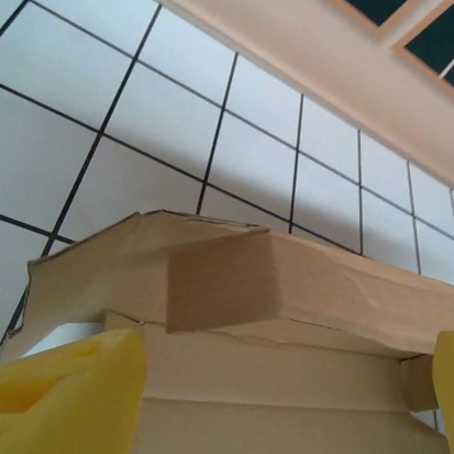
<question>How far apart are the fingertips and the box at 278,335? (Unit: centimeters)</question>
<answer>Approx. 28.5 cm.</answer>
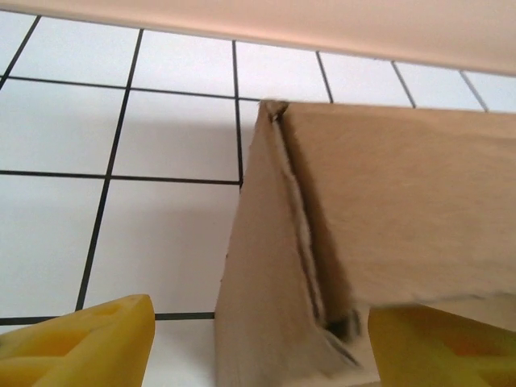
<question>How far apart are the fingertips and the box at 373,205? (Unit: centimeters)</question>
<answer>Approx. 5.0 cm.</answer>
